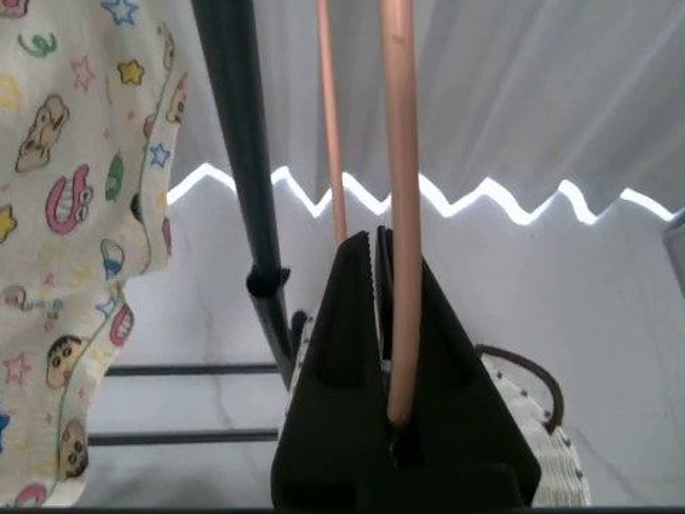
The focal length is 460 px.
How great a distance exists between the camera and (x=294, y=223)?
1.174m

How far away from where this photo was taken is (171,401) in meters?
0.989

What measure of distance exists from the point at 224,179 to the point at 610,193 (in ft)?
3.376

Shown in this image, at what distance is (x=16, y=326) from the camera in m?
0.318

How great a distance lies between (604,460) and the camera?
1029mm

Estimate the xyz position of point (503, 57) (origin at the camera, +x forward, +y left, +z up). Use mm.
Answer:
(843, -295, 369)

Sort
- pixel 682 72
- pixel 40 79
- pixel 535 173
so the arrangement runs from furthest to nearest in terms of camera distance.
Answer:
pixel 535 173 > pixel 682 72 > pixel 40 79

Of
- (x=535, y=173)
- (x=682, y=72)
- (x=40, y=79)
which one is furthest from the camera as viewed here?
(x=535, y=173)

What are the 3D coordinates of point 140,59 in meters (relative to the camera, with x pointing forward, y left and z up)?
(0.372, 0.168, 0.164)

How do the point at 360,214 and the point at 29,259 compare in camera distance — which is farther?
the point at 360,214

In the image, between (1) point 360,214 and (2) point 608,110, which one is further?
(1) point 360,214

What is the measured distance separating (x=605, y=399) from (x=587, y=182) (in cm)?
54.1

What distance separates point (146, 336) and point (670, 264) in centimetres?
136.0

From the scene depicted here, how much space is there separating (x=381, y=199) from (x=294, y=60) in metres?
0.466

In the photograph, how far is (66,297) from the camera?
14.11 inches

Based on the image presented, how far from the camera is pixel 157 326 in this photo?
1049 mm

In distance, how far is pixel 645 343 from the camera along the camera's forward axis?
1142 millimetres

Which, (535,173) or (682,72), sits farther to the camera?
(535,173)

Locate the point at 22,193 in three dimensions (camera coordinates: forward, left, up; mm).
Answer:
(284, 205, 41)

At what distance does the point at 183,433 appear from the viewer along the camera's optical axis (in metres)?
0.965

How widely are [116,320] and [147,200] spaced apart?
120 millimetres

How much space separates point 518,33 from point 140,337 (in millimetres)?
991

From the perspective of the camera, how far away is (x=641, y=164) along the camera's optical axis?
3.662ft
